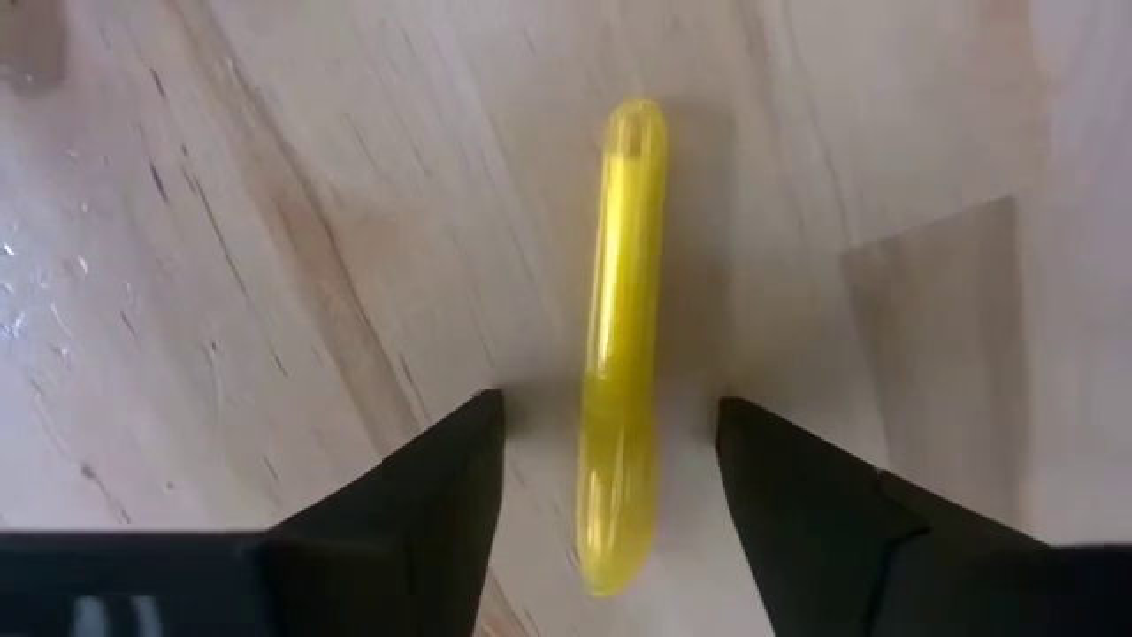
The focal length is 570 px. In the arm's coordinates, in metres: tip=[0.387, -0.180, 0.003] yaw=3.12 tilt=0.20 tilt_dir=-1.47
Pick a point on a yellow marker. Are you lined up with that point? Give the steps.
Yellow marker: at (623, 337)
Where the gripper would land: (623, 423)
Offset right in the image ≈ 0.000 m
Offset up in the image ≈ 0.019 m
Image right, in the arm's axes = (cos(yaw), sin(yaw)) = (cos(3.12), sin(3.12)) = (-1.000, 0.022)
Image up, in the arm's axes = (-sin(yaw), cos(yaw)) = (-0.022, -1.000)
Move = offset right · image right + offset up · image up = 0.000 · (-1.000, 0.022) + 0.019 · (-0.022, -1.000) = (0.000, -0.019) m
New position = tip + move = (0.387, -0.180) + (0.000, -0.019) = (0.387, -0.199) m
Distance to move = √(0.000² + (-0.019)²) = 0.019 m
Lined up (within 0.02 m)? 0.019 < 0.02, so yes
